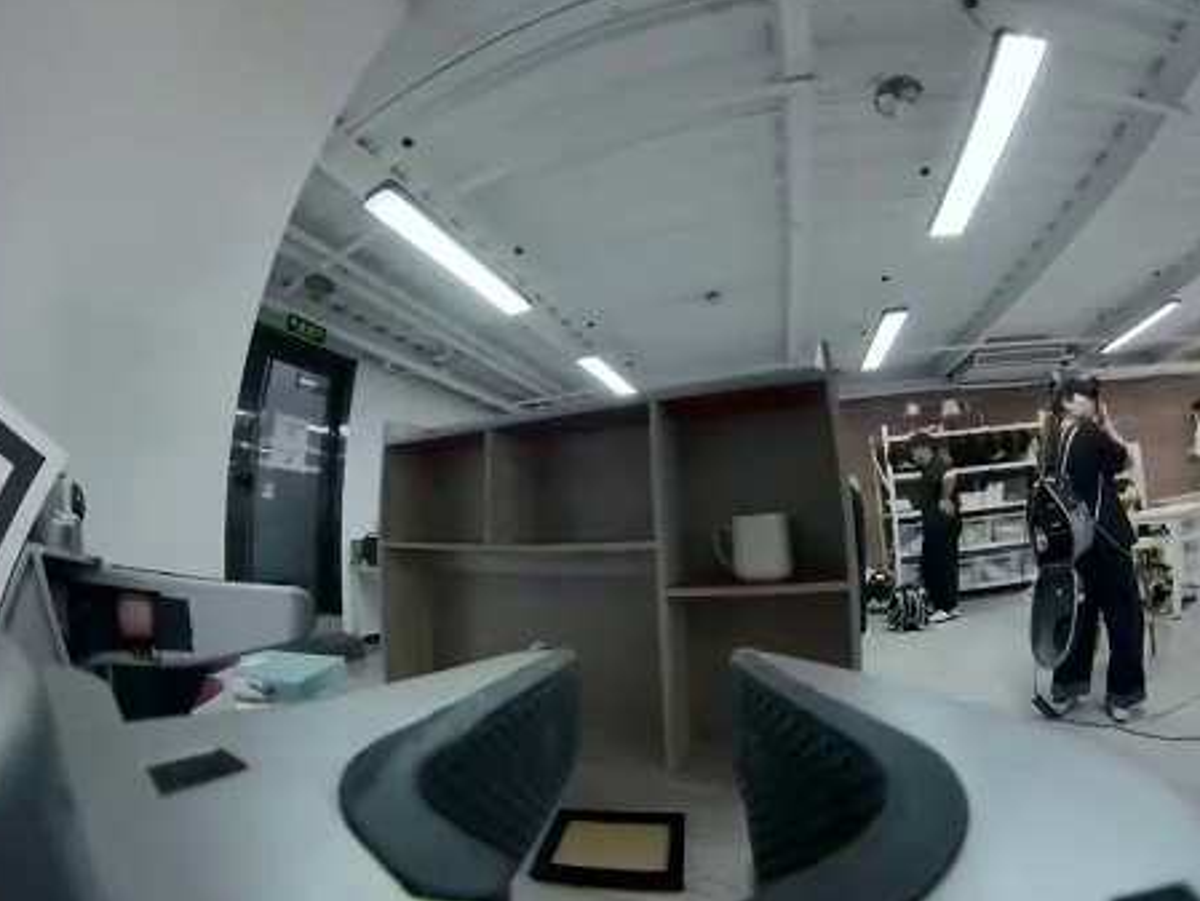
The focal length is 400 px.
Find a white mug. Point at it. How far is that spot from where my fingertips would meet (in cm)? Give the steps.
Where the fingertips would meet: pixel (629, 642), depth ≈ 10.7 cm
White mug: pixel (760, 546), depth ≈ 53.3 cm
Forward = object depth - fingertip depth = 53.3 - 10.7 = 42.6 cm
Right of the fingertips ≈ 15.1 cm
Down from the fingertips ≈ 7.6 cm
Distance = sqrt(forward^2 + right^2 + down^2) = sqrt(42.6^2 + 15.1^2 + 7.6^2) = 45.8 cm
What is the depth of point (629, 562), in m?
0.693
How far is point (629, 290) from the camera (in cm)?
301.0
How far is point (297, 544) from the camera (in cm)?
267.7
